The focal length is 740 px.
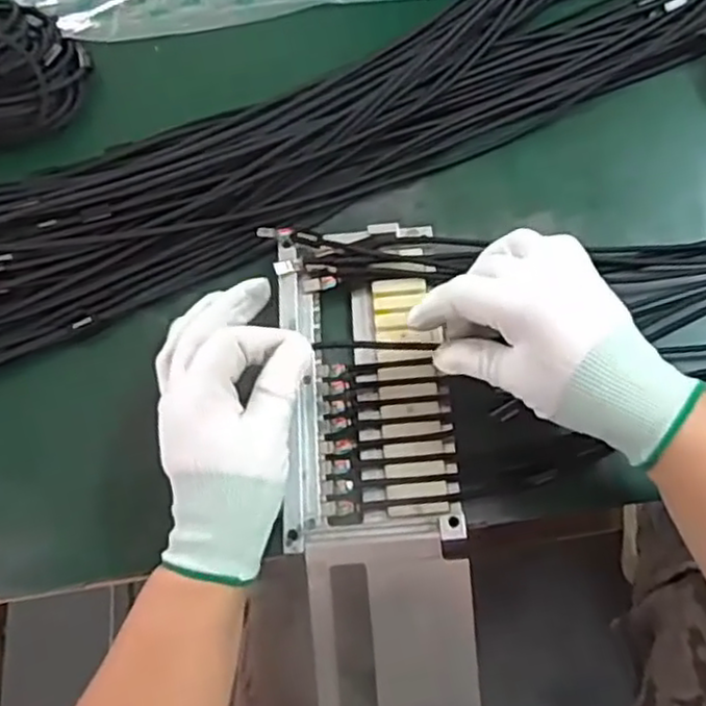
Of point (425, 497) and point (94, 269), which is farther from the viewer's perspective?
point (94, 269)

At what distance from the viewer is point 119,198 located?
1.624ft

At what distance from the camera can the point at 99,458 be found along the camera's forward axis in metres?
0.450

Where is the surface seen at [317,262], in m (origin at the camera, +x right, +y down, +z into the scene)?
(-0.022, -0.057, 0.470)

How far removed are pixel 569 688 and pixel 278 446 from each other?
79.6 centimetres

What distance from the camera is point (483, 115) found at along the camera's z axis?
1.643 ft

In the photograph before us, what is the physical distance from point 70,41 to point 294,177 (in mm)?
213

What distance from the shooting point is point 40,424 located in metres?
0.459

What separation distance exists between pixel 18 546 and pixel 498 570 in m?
0.737

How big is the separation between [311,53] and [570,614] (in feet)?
2.588

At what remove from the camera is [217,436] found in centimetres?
38.5

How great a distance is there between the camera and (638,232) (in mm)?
481

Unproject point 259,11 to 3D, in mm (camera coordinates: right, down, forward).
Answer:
(-69, -256, 565)

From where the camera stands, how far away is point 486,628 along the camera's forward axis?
3.333 ft

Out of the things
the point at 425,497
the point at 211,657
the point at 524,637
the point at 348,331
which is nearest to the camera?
the point at 211,657

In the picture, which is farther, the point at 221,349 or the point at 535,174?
the point at 535,174

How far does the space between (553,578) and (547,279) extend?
731 mm

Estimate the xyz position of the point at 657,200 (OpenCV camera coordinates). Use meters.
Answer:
(0.207, -0.103, 0.490)

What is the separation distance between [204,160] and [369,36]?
0.590 feet

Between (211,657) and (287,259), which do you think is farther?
(287,259)

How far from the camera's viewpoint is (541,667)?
3.282 ft

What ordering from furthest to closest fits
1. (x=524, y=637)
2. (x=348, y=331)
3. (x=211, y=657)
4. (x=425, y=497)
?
(x=524, y=637), (x=348, y=331), (x=425, y=497), (x=211, y=657)

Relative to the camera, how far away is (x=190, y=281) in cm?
48.5
